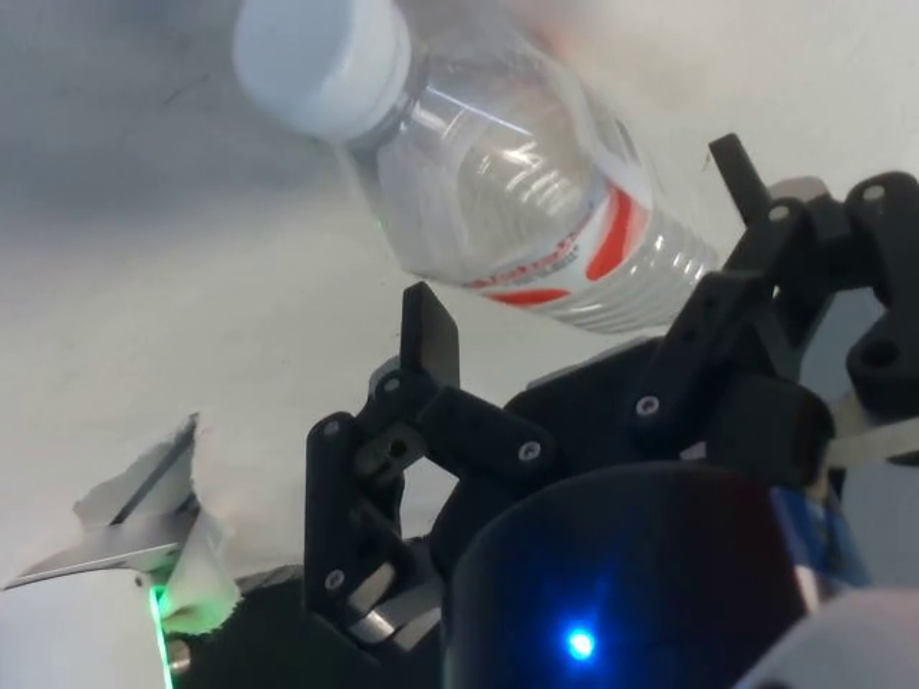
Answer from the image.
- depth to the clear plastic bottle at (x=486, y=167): 19 cm
